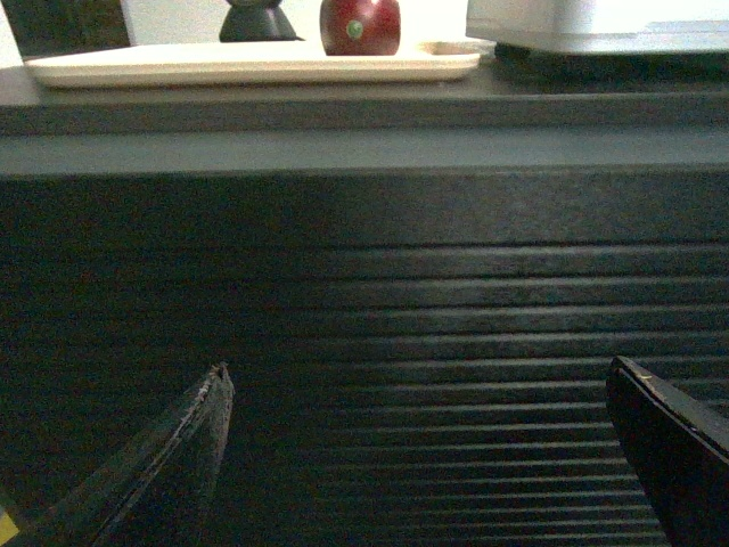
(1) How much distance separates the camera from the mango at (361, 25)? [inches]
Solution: The mango at (361, 25) sits about 14.5in away.
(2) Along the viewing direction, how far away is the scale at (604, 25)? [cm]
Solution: Estimated at 25.2cm.
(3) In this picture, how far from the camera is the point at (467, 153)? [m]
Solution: About 0.265m from the camera.
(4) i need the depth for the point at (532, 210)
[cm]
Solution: I'd say 27.4cm.
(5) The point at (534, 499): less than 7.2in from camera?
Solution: No.
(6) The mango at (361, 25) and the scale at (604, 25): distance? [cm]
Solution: About 19.1cm, straight-line.
